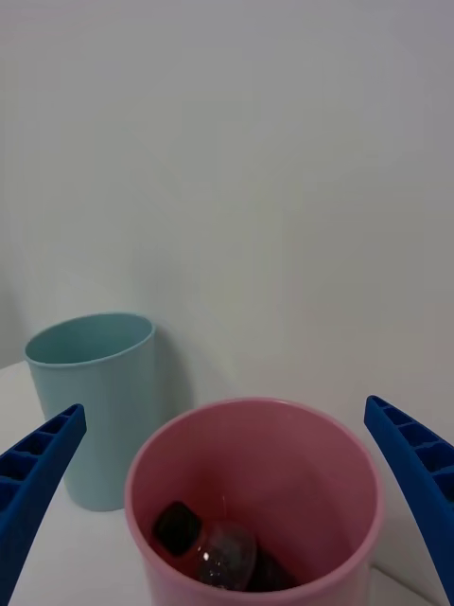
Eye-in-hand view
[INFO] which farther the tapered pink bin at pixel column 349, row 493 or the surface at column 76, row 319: the surface at column 76, row 319
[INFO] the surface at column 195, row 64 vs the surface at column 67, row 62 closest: the surface at column 195, row 64
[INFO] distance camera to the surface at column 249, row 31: 33.5 centimetres
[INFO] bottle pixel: no bottle in view
